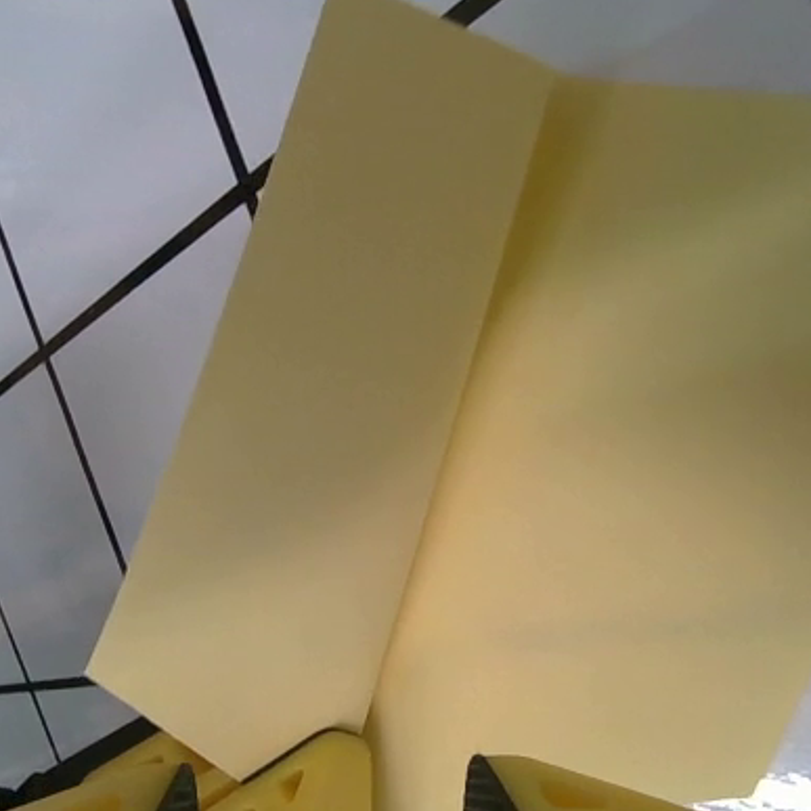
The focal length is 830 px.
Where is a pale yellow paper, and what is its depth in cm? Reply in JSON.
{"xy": [252, 623], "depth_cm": 14.2}
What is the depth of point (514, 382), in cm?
13.8
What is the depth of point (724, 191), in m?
0.109
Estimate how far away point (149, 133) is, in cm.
18.3
